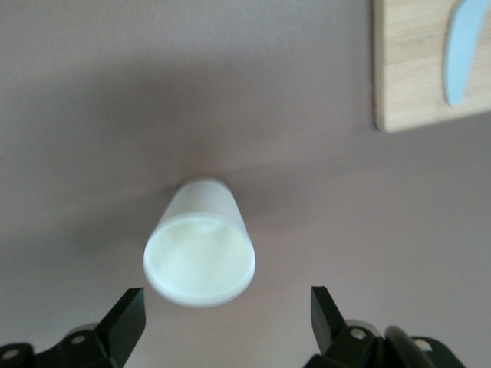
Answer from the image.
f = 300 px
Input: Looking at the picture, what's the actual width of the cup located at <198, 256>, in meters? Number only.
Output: 0.077
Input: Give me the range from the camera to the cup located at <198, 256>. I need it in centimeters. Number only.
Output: 25.8
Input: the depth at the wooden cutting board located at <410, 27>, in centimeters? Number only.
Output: 22.2
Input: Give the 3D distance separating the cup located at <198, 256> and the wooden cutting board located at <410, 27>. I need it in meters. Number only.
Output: 0.248
